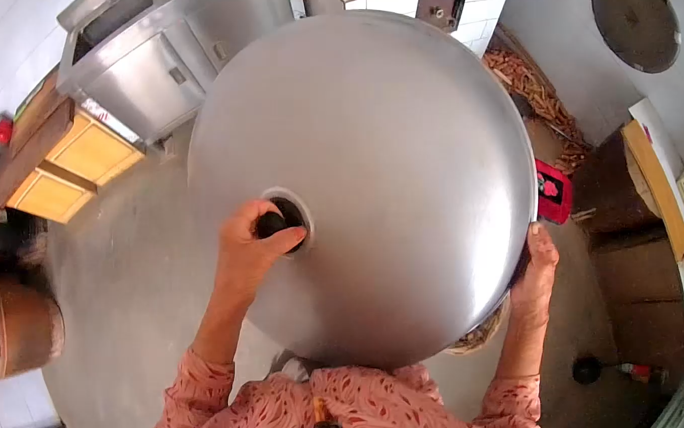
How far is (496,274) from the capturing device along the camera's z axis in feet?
1.03

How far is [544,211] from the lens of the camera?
1074mm

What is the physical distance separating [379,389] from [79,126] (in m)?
1.42

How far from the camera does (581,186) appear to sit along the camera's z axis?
124.2cm

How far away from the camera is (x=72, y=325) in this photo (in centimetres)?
123.9

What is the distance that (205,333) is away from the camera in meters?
0.28

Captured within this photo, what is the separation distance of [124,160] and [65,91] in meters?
0.61

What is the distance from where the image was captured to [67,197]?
1298 mm

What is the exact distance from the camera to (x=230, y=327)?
28.8 cm

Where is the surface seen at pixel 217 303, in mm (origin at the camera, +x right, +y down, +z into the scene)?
(-122, 87, 280)

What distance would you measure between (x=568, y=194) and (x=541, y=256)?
42.15 inches

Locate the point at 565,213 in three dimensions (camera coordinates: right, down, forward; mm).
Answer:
(954, -21, 1071)

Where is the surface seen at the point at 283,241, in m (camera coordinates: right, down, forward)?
(-0.059, 0.028, 0.311)

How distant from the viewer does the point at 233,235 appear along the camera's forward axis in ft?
0.97

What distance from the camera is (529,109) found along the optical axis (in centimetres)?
141.2
